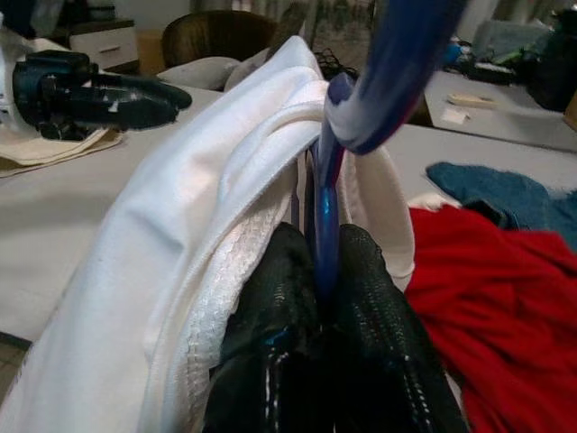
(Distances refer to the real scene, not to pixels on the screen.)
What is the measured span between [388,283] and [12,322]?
35.4 centimetres

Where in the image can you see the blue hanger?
(327,216)

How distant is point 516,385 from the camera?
0.876ft

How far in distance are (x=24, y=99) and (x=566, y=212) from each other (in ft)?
1.914

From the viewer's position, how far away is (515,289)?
1.065 ft

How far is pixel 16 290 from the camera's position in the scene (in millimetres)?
330

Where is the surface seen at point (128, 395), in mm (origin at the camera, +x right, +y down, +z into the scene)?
(-38, 44, 86)

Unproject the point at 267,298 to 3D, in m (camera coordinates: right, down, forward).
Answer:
(-0.004, 0.014, 0.061)

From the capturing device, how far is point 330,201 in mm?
73

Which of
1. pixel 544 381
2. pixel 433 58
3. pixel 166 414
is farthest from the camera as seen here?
pixel 544 381

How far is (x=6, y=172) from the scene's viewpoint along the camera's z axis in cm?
49.3

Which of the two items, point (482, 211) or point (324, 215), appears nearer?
point (324, 215)

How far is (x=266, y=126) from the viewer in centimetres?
9.1

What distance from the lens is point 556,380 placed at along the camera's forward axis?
0.278 metres

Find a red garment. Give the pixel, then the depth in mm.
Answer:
(505,298), 318 mm

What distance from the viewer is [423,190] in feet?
1.851

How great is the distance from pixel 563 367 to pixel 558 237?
5.69 inches

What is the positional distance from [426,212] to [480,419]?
219mm

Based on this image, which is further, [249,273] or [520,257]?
[520,257]
